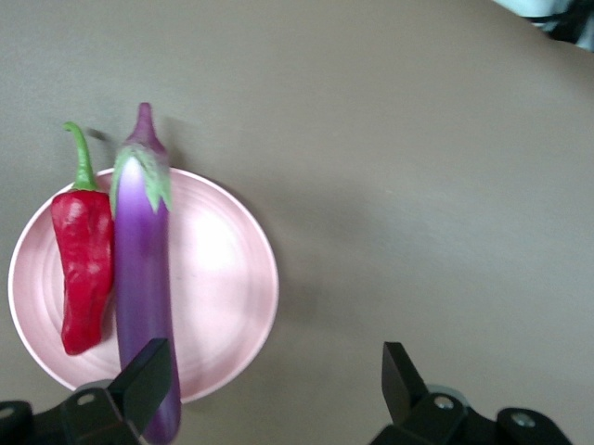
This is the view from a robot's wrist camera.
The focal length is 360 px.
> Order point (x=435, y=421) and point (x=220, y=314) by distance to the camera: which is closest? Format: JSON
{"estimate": "point (x=435, y=421)"}
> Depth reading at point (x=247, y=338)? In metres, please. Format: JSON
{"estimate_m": 0.309}
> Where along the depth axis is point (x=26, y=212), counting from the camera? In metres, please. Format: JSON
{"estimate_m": 0.277}
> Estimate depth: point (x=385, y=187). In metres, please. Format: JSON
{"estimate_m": 0.328}
